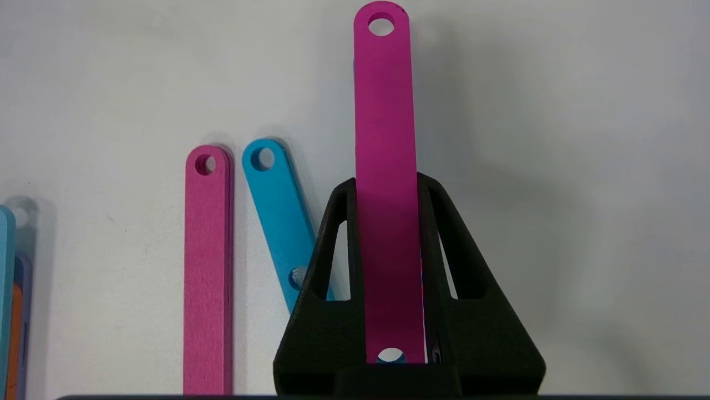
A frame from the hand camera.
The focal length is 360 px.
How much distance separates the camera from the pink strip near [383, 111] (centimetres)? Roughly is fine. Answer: ~12 cm.
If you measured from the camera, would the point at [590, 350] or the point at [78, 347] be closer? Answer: The point at [590, 350].
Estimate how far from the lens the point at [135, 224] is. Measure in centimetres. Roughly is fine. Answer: ~16 cm.
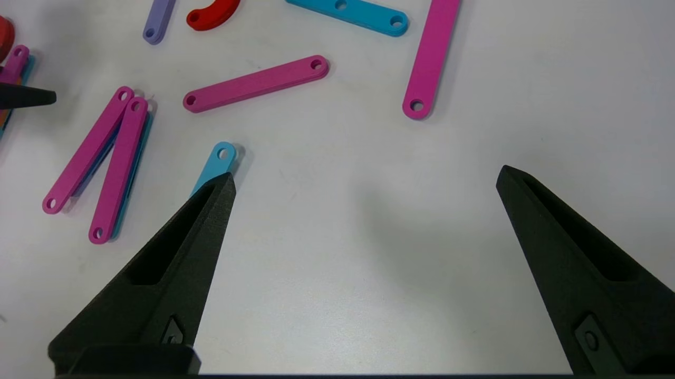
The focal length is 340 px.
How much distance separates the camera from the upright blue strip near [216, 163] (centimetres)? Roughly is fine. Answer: ~27 cm.
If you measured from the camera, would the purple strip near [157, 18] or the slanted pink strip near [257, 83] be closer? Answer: The slanted pink strip.
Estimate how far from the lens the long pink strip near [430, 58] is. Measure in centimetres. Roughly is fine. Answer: ~25 cm.
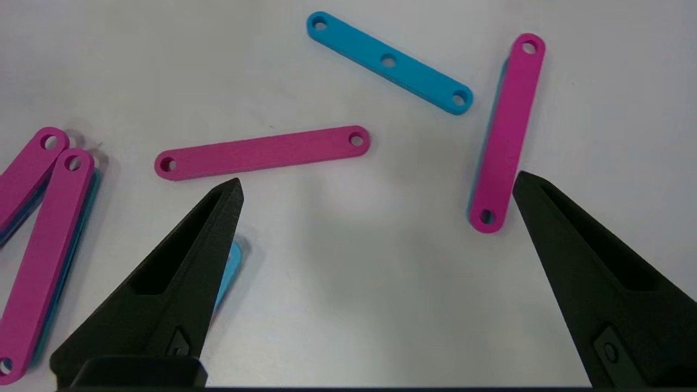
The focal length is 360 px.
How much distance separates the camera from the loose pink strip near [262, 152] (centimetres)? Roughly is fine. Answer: ~21 cm.
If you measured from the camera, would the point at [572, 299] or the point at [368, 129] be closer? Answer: The point at [572, 299].
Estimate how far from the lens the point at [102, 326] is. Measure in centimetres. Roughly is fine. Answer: ~7 cm.
